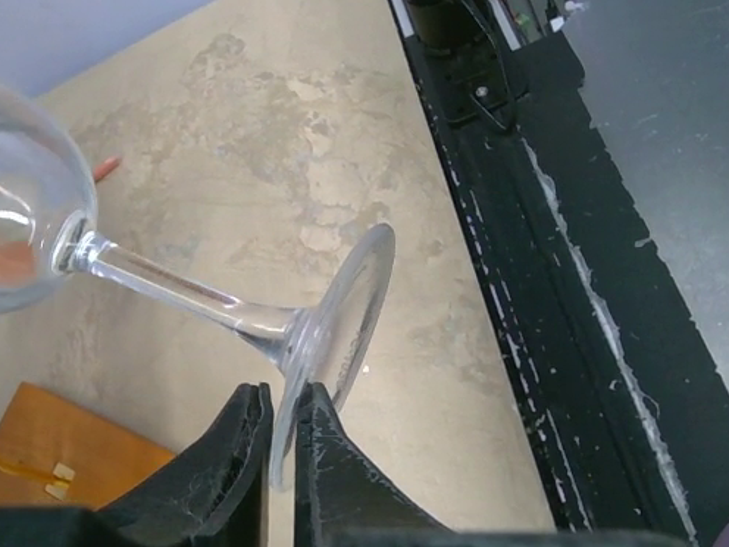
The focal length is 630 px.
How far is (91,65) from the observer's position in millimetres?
842

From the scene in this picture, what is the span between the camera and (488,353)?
44.6 cm

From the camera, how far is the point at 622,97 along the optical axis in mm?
489

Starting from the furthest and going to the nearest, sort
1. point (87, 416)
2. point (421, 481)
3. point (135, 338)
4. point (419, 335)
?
point (135, 338)
point (87, 416)
point (419, 335)
point (421, 481)

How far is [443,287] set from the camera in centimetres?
48.2

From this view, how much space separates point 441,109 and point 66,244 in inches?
17.23

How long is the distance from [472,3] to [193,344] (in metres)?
0.364

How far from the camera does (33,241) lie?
0.157 metres

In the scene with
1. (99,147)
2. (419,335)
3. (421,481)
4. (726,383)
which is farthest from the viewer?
(99,147)

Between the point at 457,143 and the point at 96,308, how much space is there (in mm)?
378

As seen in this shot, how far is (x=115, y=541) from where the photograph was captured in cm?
3.4

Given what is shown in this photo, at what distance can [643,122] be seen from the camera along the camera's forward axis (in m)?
0.472

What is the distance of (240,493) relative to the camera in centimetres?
8.1

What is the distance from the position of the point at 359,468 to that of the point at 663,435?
13.40 inches

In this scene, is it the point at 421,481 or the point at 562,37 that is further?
the point at 562,37

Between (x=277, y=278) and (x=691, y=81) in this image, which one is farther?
(x=277, y=278)

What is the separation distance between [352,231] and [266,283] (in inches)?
3.40

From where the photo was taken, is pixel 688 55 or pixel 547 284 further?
pixel 688 55

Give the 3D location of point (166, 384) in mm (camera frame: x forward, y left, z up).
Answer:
(533, 172, -96)

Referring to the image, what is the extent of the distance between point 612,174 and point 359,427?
25.5 cm

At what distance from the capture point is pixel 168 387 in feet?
1.743

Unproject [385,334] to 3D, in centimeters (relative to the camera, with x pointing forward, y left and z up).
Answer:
(48.0, -1.5, -4.7)

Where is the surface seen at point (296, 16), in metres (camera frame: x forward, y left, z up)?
(0.695, 0.076, 0.280)
